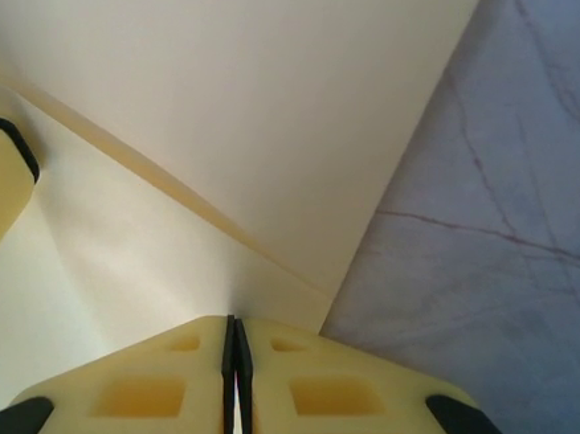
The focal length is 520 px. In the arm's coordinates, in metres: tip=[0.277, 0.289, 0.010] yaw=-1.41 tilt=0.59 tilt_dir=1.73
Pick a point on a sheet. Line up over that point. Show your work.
Sheet: at (211, 12)
Going straight down, the gripper lands at: (243, 337)
Error right in the image ≈ -0.004 m
Error up in the image ≈ 0.057 m
Image right, in the arm's axes = (cos(yaw), sin(yaw)) = (cos(-1.41), sin(-1.41)) = (0.160, -0.987)
Image up, in the arm's axes = (-sin(yaw), cos(yaw)) = (0.987, 0.160)
Move = error right × image right + error up × image up = -0.004 × (0.160, -0.987) + 0.057 × (0.987, 0.160) = (0.056, 0.013) m
Target = tip + move = (0.277, 0.289) + (0.056, 0.013) = (0.333, 0.302) m
Length of the move = √(0.056² + 0.013²) = 0.057 m
Lined up already (within 0.02 m)? 0.057 ≥ 0.02, so no
